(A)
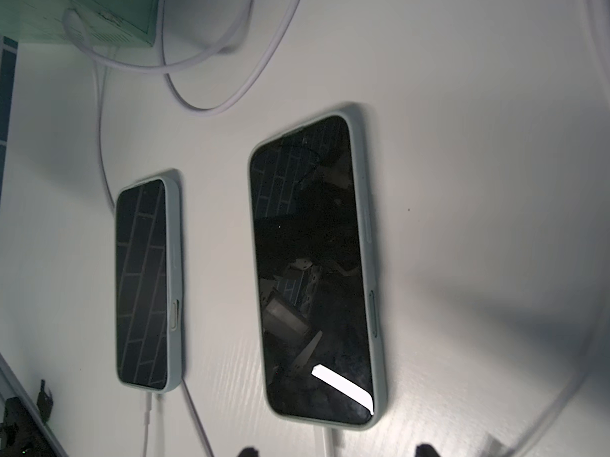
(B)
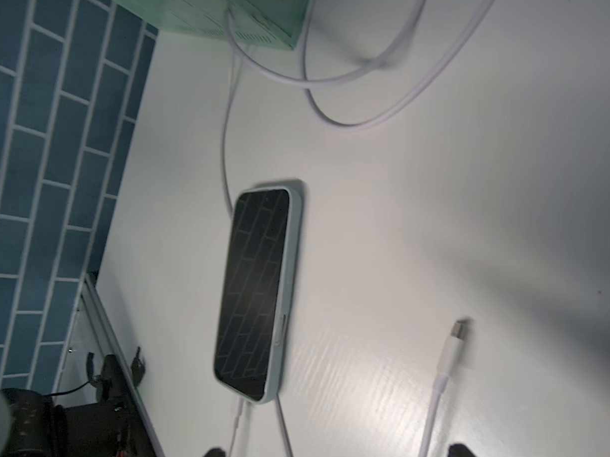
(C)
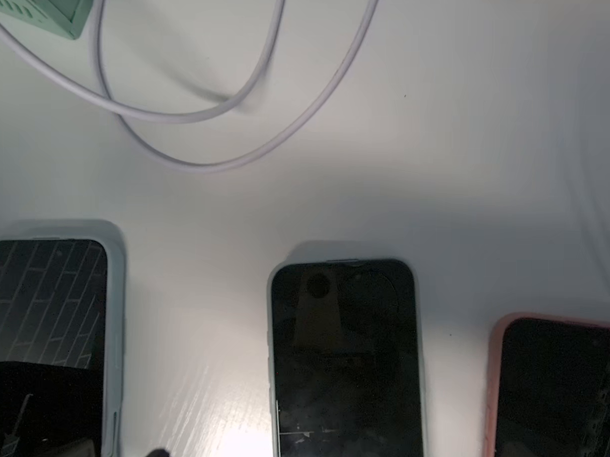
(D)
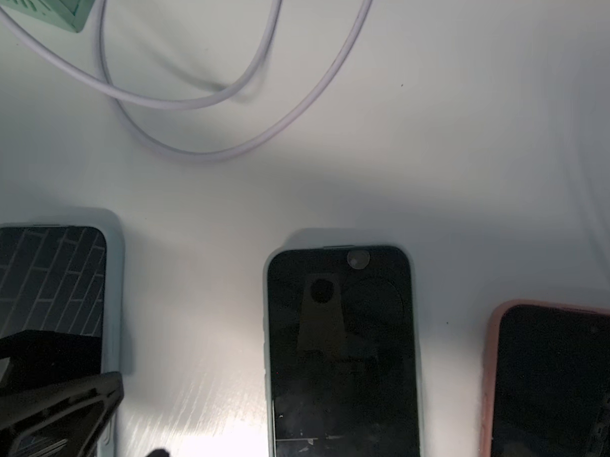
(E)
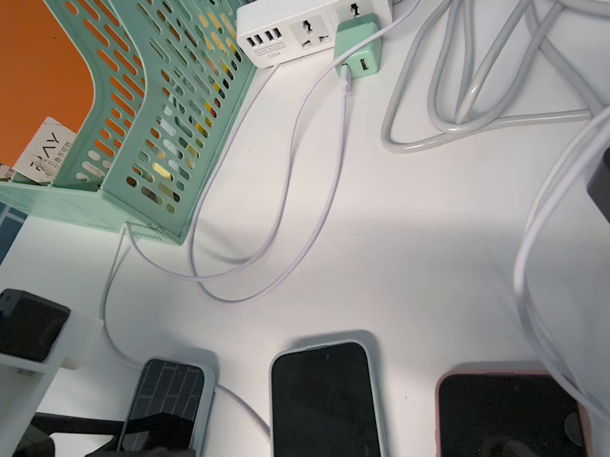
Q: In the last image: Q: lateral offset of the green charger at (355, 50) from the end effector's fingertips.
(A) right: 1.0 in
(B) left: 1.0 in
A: A
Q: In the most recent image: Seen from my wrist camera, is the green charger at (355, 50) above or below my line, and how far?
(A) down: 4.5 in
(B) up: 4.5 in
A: B
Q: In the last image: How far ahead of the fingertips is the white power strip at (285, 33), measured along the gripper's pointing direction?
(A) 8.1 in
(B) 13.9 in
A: B
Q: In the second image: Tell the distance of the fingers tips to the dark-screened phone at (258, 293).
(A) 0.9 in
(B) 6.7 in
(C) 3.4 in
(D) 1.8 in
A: B
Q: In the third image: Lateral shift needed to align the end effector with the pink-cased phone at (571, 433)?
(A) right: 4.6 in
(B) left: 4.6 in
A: A
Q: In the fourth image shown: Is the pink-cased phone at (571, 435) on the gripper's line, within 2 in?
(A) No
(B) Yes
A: A
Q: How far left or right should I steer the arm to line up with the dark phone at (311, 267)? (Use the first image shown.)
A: Left: 0.3 in
